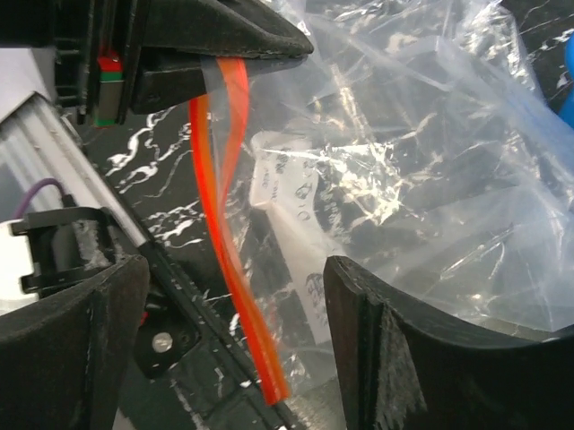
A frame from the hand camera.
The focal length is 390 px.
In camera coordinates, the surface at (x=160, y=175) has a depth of 448 millimetres.
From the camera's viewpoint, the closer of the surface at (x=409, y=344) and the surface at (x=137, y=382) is the surface at (x=409, y=344).
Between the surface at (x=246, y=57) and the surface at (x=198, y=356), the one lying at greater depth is the surface at (x=198, y=356).
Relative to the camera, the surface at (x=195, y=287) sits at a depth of 401 millimetres.
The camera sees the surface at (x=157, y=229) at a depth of 428 millimetres.
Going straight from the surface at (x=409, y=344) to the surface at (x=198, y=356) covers 344 millimetres.
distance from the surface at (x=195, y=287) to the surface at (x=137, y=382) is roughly 110 millimetres
